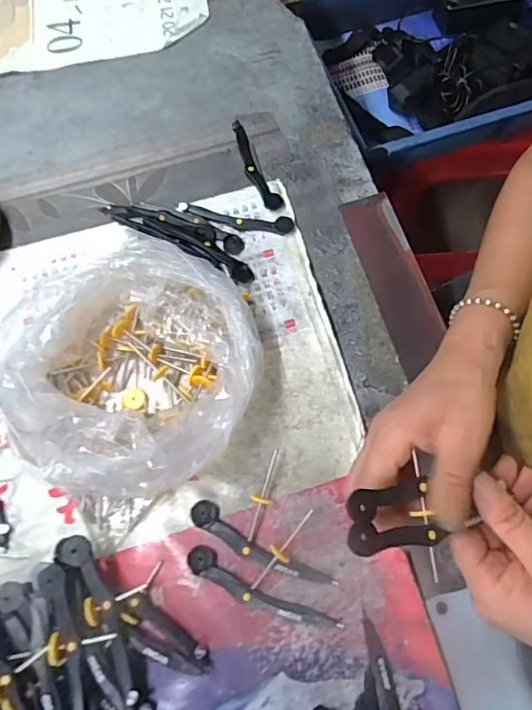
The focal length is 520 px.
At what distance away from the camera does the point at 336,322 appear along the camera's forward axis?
44.6cm

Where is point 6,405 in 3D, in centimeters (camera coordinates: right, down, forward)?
(-17.6, 3.0, 39.0)

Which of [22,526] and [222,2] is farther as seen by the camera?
[222,2]

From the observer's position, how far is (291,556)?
404 millimetres

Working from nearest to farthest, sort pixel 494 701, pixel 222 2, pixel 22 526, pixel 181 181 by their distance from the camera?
1. pixel 494 701
2. pixel 22 526
3. pixel 181 181
4. pixel 222 2

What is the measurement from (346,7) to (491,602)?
75.0 cm

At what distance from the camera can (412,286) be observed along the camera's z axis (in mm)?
437

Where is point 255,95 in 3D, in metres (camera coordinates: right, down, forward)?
(-0.011, -0.273, 0.511)

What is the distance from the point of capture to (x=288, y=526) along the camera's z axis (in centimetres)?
40.9

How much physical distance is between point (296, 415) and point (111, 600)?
6.90 inches

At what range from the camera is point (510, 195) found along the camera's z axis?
0.378 metres

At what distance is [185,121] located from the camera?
51.3 centimetres

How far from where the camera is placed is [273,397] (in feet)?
1.426

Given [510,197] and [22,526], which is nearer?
[510,197]

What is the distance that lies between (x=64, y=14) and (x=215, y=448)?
20.49 inches

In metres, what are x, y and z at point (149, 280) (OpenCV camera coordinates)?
(-0.090, -0.063, 0.418)

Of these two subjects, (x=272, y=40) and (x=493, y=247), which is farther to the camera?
(x=272, y=40)

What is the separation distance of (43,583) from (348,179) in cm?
39.8

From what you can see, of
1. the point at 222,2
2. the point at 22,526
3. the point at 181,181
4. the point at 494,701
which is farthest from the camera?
the point at 222,2

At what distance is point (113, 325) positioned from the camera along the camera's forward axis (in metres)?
0.446

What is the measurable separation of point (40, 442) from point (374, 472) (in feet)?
0.746

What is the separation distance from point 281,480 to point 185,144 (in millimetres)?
334

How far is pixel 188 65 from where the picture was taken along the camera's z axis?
52.5 cm
